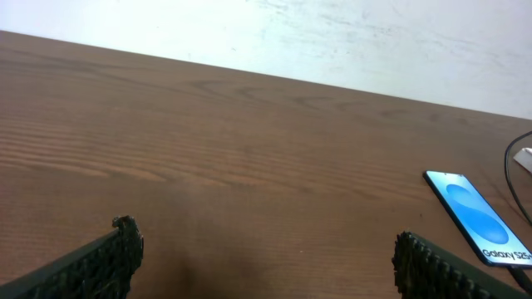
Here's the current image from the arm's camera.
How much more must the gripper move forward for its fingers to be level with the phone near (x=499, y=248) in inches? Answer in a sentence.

The remaining forward travel before the fingers are even with the phone near (x=499, y=248) is 6.7 inches.

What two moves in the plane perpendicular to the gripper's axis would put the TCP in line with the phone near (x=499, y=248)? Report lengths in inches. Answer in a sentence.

It's 11.2 inches right and 7.1 inches down in the gripper's frame.

